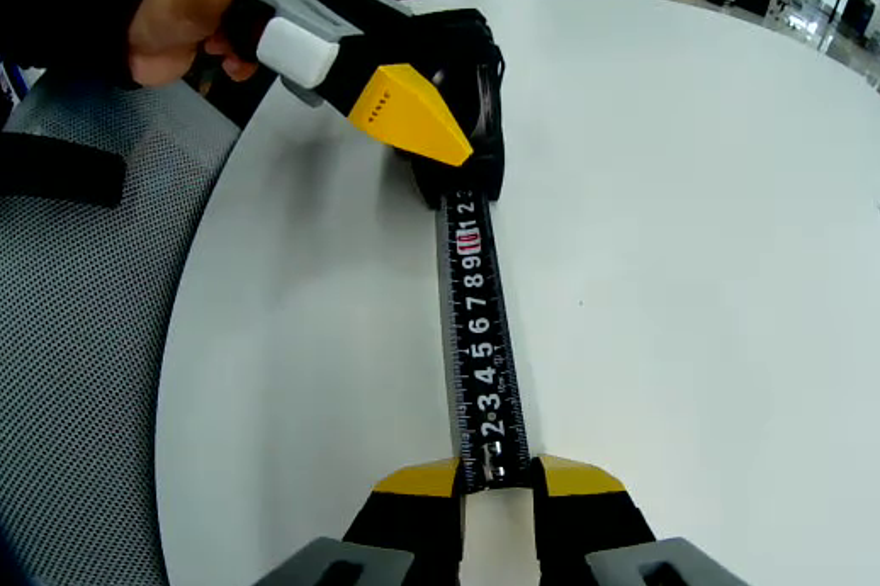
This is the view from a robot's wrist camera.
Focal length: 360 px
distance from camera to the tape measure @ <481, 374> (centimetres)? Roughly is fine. about 13 cm
